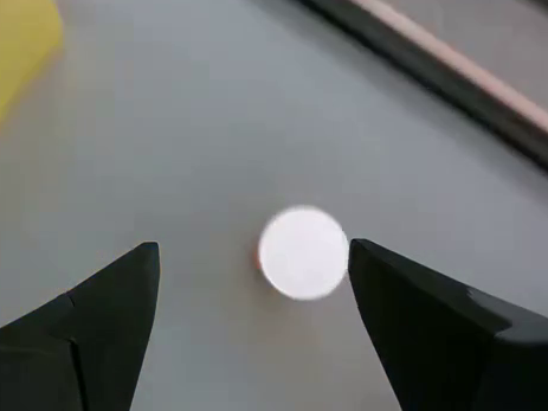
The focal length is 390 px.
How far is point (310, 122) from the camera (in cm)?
27.3
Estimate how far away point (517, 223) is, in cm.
26.1
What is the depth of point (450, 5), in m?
0.29
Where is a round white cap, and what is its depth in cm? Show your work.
Location: (303, 249)
Edge pixels: (302, 206), (302, 299)
Apparent span = 299 - 206 = 93 px
True span ≈ 4.6 cm
Depth = focal length · true span / apparent span = 390 · 4.6 / 93 = 19.3 cm
